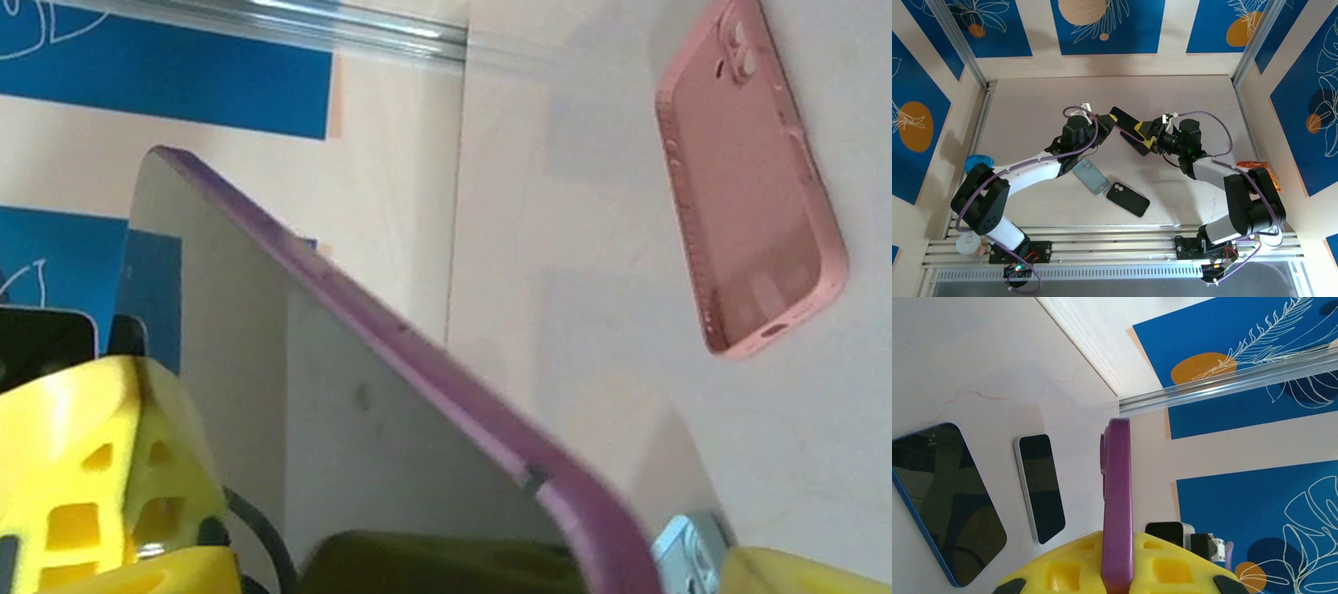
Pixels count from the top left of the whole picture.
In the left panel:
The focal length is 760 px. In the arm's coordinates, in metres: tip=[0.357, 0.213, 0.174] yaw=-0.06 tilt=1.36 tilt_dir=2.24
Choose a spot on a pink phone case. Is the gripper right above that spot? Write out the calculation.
Pink phone case: pixel (752, 178)
Spot straight below the gripper: (480, 585)
Error right in the image ~ -0.129 m, after correcting for the viewing angle (in raw pixels, the point is right of the landing spot)
Error up in the image ~ 0.158 m
Image right, in the arm's axes = (cos(yaw), sin(yaw)) = (cos(-0.06), sin(-0.06)) = (0.998, -0.060)
Image up, in the arm's axes = (-sin(yaw), cos(yaw)) = (0.060, 0.998)
Move = error right * image right + error up * image up = -0.129 * (0.998, -0.060) + 0.158 * (0.060, 0.998) = (-0.119, 0.165) m
Goal = tip + move = (0.357, 0.213) + (-0.119, 0.165) = (0.238, 0.378) m
Distance to move = sqrt((-0.119)**2 + 0.165**2) = 0.203 m
Lined up (within 0.02 m)? 0.203 >= 0.02, so no
